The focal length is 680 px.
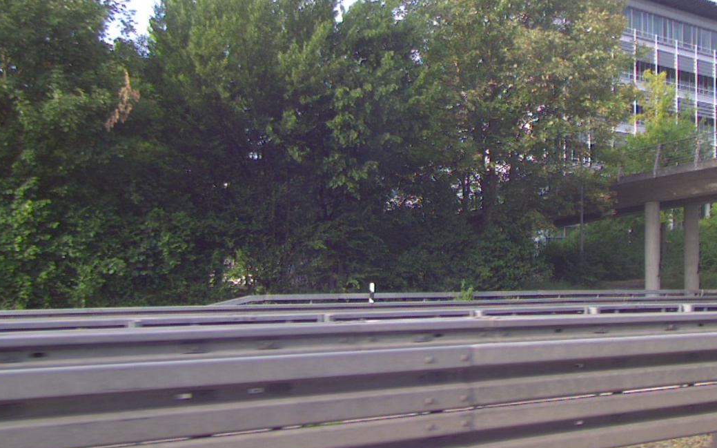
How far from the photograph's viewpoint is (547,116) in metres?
22.2

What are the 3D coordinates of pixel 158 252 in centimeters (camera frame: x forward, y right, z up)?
(1901, -565, -77)

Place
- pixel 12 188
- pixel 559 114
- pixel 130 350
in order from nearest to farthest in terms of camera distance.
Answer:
pixel 130 350, pixel 12 188, pixel 559 114

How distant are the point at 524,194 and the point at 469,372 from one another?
23.6 m

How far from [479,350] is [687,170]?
87.2ft

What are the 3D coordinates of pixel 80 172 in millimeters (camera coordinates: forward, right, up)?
(18657, -7703, 1372)

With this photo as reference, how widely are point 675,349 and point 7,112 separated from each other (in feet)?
54.1

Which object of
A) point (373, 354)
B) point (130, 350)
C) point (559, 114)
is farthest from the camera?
point (559, 114)

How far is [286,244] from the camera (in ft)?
74.5

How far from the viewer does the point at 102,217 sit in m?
18.3

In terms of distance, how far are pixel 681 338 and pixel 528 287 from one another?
1999 centimetres

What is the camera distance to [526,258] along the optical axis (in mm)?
25999

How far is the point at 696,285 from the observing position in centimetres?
2868

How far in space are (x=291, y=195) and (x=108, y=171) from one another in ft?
17.7

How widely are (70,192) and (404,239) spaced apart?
454 inches

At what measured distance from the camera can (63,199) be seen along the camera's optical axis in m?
18.2

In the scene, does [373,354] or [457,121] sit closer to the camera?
[373,354]

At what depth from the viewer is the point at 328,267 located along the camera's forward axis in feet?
72.1

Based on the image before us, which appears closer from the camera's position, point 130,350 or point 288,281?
point 130,350

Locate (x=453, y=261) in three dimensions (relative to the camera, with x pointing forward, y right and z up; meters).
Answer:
(24.73, 3.41, -1.33)

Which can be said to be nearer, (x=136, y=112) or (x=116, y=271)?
(x=136, y=112)

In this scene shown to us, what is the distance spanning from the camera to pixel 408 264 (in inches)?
926

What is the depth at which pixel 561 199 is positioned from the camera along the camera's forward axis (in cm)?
2889
